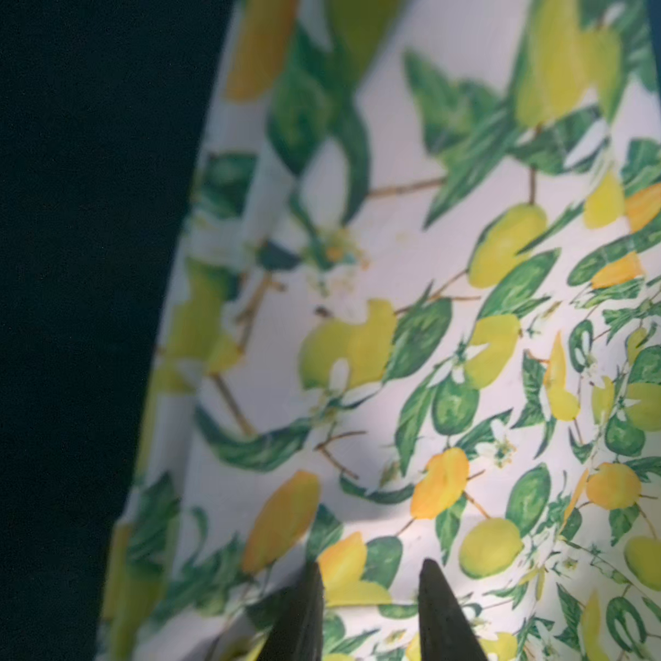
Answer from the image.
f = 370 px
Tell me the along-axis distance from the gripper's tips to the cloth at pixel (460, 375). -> 1.9 cm
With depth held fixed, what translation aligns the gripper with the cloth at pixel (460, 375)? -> 2.2 cm right / 3.8 cm up
